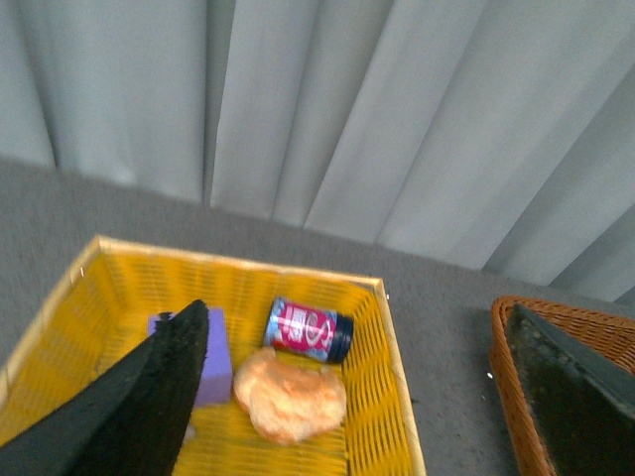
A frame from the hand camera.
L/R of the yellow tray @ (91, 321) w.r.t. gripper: Left.
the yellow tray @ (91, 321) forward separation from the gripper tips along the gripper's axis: 7 inches.
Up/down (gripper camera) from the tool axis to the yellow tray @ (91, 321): Down.
